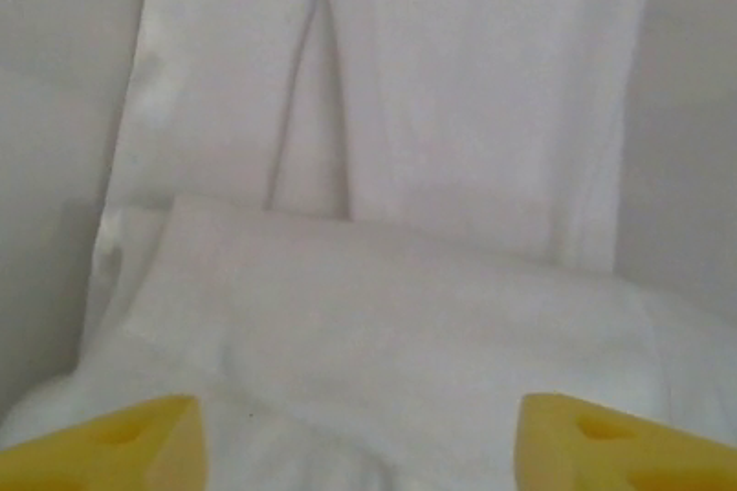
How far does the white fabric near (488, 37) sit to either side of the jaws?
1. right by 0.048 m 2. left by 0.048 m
1. right by 0.048 m
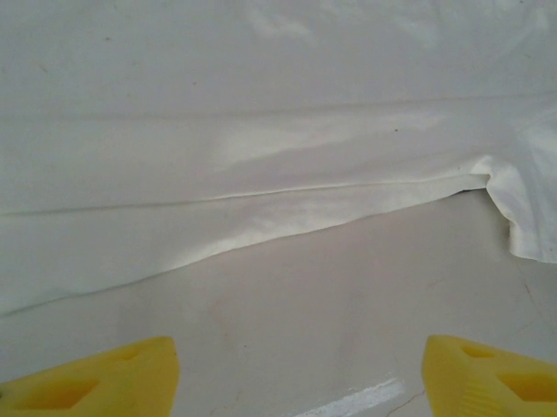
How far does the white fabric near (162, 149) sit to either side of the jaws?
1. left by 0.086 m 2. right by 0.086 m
1. left by 0.086 m
